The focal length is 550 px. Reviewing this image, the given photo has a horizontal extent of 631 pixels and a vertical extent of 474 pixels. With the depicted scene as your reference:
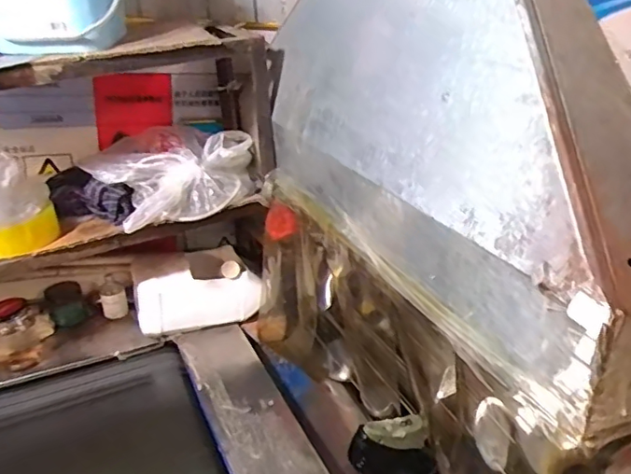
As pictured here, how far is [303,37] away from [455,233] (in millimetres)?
496

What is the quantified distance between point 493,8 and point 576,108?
153 millimetres

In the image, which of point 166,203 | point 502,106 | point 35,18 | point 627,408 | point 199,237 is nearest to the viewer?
point 627,408

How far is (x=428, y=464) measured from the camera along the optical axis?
879 millimetres

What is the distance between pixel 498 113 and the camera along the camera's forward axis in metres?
0.56

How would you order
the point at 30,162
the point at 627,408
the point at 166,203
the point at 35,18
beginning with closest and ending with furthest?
the point at 627,408 < the point at 35,18 < the point at 166,203 < the point at 30,162

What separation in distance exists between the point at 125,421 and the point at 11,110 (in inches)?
23.15

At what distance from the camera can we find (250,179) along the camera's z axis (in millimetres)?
1120

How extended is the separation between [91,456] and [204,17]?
84.9 centimetres

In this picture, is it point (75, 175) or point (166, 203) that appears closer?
point (166, 203)

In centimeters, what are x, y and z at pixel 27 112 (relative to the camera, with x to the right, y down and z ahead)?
(-52.9, -22.9, 101.2)

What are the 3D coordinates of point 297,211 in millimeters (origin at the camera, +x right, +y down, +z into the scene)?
(-33, -47, 1004)

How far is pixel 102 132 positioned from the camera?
1131 millimetres

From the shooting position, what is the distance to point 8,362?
1.04 metres

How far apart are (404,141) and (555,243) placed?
24.4cm

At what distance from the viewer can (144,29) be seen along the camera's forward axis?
965 mm

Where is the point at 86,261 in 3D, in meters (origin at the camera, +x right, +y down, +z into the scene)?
(-0.478, 0.052, 1.151)

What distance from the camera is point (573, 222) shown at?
48.2cm

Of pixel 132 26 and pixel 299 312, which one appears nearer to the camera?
pixel 132 26

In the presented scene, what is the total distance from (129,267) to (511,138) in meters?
0.90

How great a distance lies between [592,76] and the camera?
519 millimetres

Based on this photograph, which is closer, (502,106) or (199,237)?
(502,106)

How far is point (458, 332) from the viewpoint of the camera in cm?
65.3
